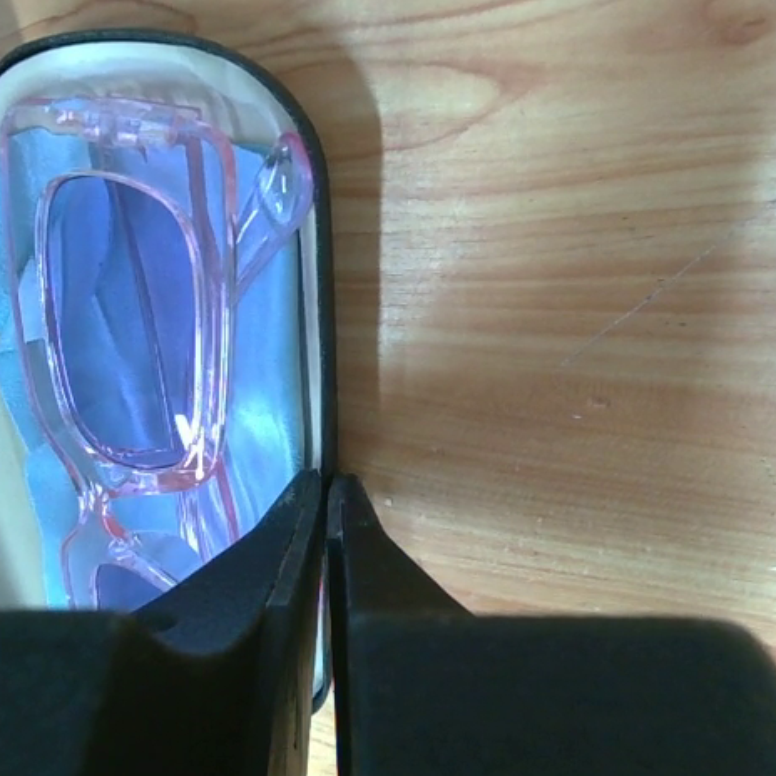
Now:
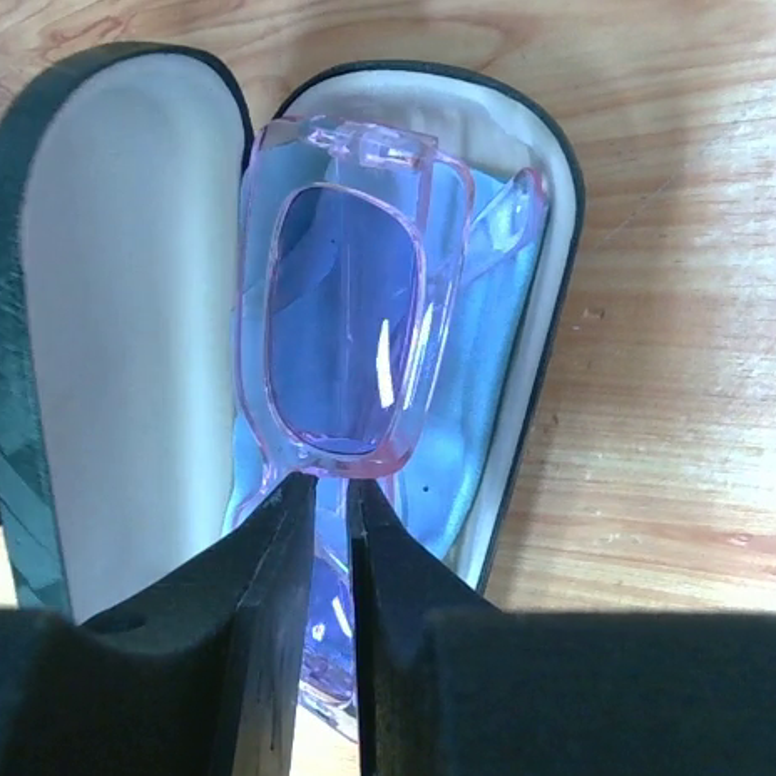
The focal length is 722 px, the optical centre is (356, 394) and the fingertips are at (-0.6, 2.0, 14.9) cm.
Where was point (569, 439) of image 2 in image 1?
[566, 532]
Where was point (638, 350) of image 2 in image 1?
[647, 446]
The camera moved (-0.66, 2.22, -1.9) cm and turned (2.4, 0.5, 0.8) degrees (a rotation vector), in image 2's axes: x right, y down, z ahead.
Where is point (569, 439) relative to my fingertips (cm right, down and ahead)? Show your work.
Same point in image 1: (566, 532)
Lens distortion: small
Corrected for the turn = (566, 532) rotated by (-2.4, -0.5, -0.8) degrees = (563, 560)
Disparity in y = 560 - 439 = 121 px
Pixels from centre = 560 - 394 = 166 px
Depth = (focal length · move down - pixels from centre · move ahead) / disparity = (722 · 2.22 - 166 · (-1.9)) / 121 = (1602.84 - (-315.4)) / 121 = 1918.24 / 121 = 15.9 cm
Right of the camera = (x - centre x) · depth / focal length = (569 - 356) · 15.9 / 722 = 4.7 cm
Down from the camera = (y - centre y) · depth / focal length = (439 - 394) · 15.9 / 722 = 1.0 cm
From the fingertips = (right, down, depth) - fingertips = (4.7, 1.0, 15.9) - (-0.6, 2.0, 14.9) = (5.3, -1.0, 1.0) cm
Would the fingertips close on that exact spot? no
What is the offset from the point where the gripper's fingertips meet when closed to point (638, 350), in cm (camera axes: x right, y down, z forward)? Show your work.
Same point in image 1: (647, 446)
Lens distortion: small
Corrected for the turn = (647, 446) rotated by (-2.4, -0.5, -0.8) degrees = (642, 472)
Disparity in y = 472 - 350 = 122 px
Pixels from centre = 472 - 394 = 78 px
Depth = (focal length · move down - pixels from centre · move ahead) / disparity = (722 · 2.22 - 78 · (-1.9)) / 122 = (1602.84 - (-148.2)) / 122 = 1751.04 / 122 = 14.4 cm
Right of the camera = (x - centre x) · depth / focal length = (638 - 356) · 14.4 / 722 = 5.6 cm
Down from the camera = (y - centre y) · depth / focal length = (350 - 394) · 14.4 / 722 = -0.9 cm
From the fingertips = (right, down, depth) - fingertips = (5.6, -0.9, 14.4) - (-0.6, 2.0, 14.9) = (6.2, -2.9, -0.5) cm
Would the fingertips close on that exact spot? no
